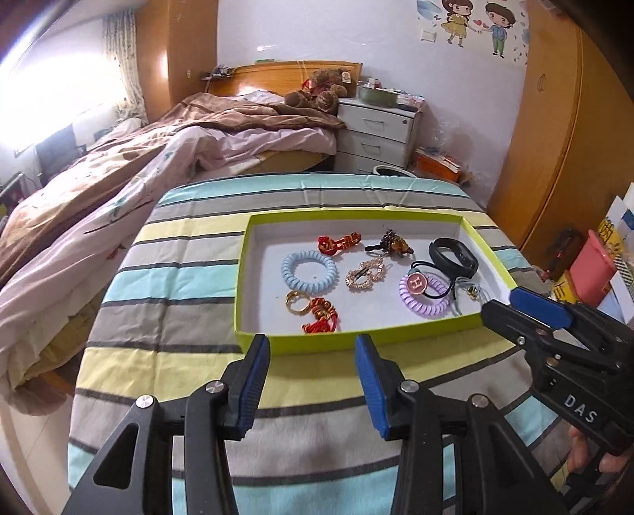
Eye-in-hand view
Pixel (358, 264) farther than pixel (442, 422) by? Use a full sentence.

From the camera, pixel (358, 264) is more distant than pixel (442, 422) by 0.190 m.

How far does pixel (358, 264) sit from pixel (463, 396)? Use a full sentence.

The actual distance between pixel (463, 396) and pixel (358, 264) is close to 0.166 m.

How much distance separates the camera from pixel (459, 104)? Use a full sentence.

The depth of pixel (459, 104) is 1.023 m.

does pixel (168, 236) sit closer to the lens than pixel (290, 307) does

nope

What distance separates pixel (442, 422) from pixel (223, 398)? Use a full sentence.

Going straight from pixel (442, 422) to pixel (223, 398) covers 0.074 m.

